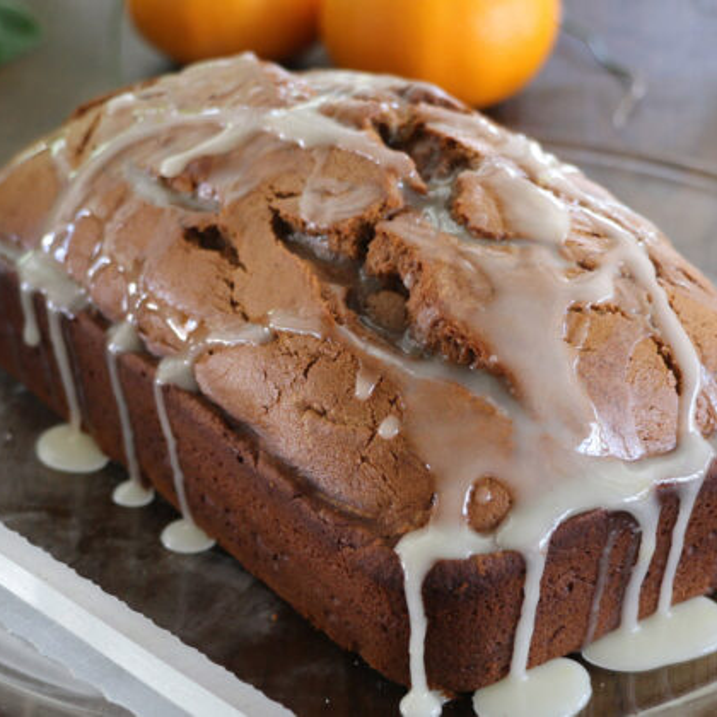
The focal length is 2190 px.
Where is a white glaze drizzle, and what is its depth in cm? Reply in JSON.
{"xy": [134, 482], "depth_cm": 57.0}
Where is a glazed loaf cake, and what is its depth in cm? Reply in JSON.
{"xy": [391, 364], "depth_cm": 50.1}
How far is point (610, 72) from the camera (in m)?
0.79
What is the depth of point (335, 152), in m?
0.55
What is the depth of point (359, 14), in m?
0.72
